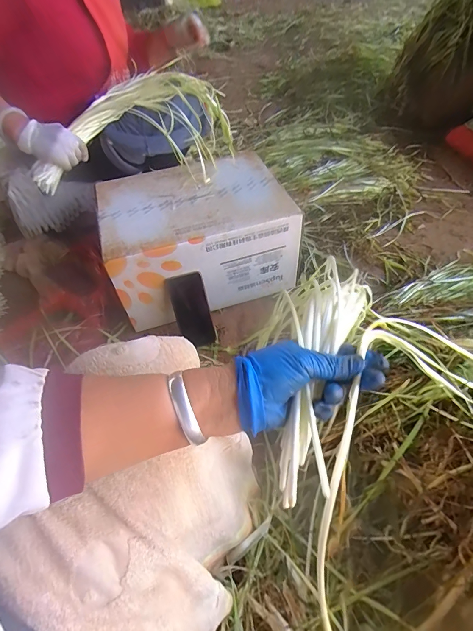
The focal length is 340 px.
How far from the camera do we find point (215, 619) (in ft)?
1.246

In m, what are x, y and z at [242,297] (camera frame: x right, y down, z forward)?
(0.016, -0.046, 0.872)

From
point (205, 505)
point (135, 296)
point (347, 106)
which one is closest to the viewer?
point (205, 505)

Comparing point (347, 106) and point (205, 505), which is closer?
point (205, 505)

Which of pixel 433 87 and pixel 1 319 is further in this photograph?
pixel 433 87

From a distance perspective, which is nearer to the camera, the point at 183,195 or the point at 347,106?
the point at 183,195

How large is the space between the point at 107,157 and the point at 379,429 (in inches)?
34.19

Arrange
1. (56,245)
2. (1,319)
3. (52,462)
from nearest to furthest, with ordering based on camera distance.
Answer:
(52,462)
(1,319)
(56,245)

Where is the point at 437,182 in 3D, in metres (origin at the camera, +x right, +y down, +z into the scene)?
(0.723, -0.476, 1.214)

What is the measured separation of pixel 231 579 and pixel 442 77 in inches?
70.09

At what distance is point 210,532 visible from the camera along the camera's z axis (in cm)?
41.8

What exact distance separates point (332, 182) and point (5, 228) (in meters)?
1.102

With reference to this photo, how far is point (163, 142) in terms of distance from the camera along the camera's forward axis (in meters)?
0.851

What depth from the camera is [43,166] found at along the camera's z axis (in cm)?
73.2

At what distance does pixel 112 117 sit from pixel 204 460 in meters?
0.796

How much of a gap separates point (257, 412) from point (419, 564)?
34.3cm

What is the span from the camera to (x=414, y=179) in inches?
48.01

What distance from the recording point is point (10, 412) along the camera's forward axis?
0.739 feet

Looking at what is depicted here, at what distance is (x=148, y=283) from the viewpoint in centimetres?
73.6

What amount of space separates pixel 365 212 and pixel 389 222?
0.081m

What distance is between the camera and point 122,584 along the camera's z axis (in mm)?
271

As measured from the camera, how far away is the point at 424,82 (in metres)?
1.384

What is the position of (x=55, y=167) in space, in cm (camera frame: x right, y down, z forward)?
(-39.6, -32.5, 74.0)
